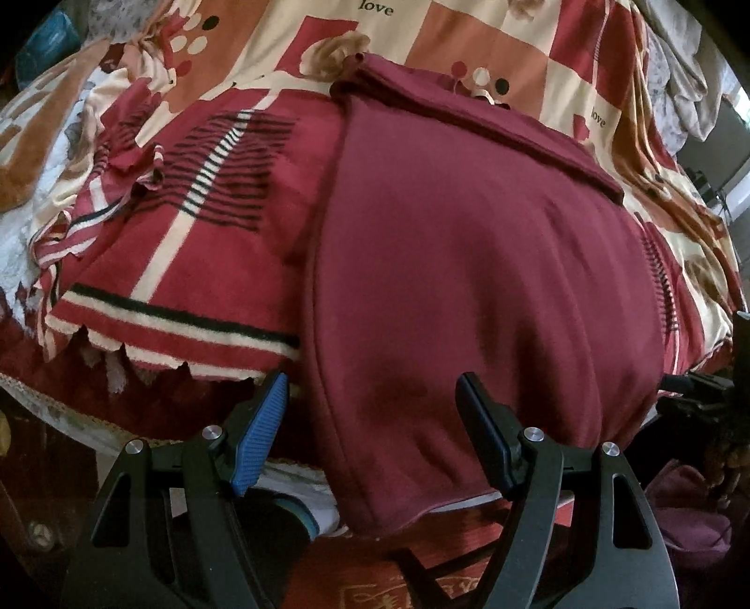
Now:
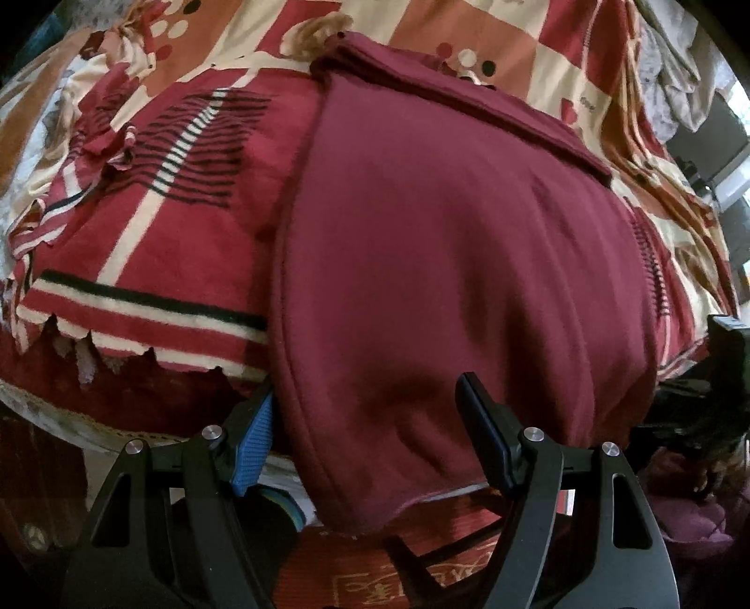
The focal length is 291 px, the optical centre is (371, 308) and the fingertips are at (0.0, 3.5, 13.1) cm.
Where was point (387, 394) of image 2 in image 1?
[404, 407]
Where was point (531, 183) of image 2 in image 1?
[543, 205]
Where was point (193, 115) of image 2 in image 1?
[219, 137]
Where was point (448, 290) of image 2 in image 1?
[463, 312]
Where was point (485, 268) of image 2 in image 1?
[497, 291]
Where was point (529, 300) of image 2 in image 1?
[539, 322]
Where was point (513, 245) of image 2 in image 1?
[523, 268]
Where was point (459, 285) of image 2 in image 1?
[473, 307]
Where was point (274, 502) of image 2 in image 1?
[289, 511]
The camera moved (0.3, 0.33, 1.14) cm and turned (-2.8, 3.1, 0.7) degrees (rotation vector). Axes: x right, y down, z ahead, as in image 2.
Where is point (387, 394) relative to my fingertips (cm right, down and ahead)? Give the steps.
Same point in image 1: (404, 407)
Lens distortion: small
Without the rotation = (404, 407) rotated by (2.8, -3.1, -0.7) degrees = (389, 391)
Shift in y = 391 - 394 = -3 px, too small to triangulate
Depth ~ 11.6 cm
Right of the camera ~ 0.6 cm
Down from the camera ~ 3.6 cm
From the fingertips = (right, down, depth) - fingertips = (0.6, 3.6, 11.6) - (0.0, 3.5, 13.1) = (0.6, 0.1, -1.5) cm
Between the fingers? yes
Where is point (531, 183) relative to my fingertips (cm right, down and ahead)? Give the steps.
Same point in image 1: (543, 205)
Lens distortion: too large to triangulate
Depth ~ 19.6 cm
Right of the camera ~ 13.1 cm
Down from the camera ~ -10.2 cm
From the fingertips = (right, down, depth) - fingertips = (13.1, -10.2, 19.6) - (0.0, 3.5, 13.1) = (13.1, -13.7, 6.5) cm
Between the fingers? no
